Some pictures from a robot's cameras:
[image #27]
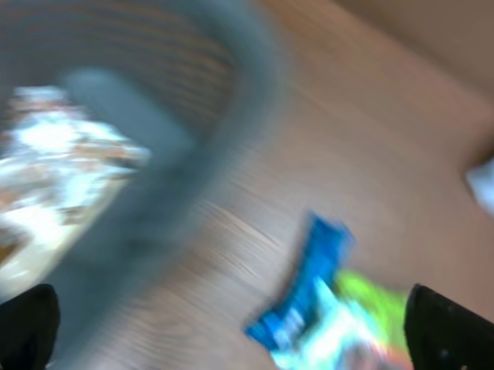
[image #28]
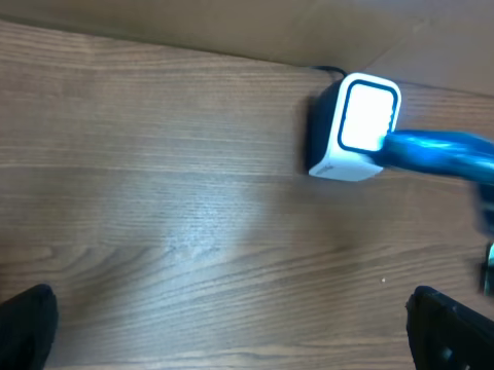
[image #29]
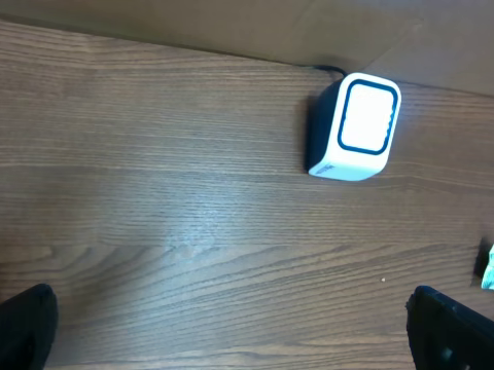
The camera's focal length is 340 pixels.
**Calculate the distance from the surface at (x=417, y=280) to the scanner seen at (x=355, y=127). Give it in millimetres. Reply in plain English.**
254 mm or so.

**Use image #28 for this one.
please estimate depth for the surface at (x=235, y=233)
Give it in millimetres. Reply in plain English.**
That's 419 mm.

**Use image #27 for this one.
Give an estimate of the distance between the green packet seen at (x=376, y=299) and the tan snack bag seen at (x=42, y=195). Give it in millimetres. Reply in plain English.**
Straight line: 465 mm.

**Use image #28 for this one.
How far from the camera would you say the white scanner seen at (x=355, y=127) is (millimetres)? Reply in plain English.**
The camera is 412 mm from the white scanner seen at (x=355, y=127).

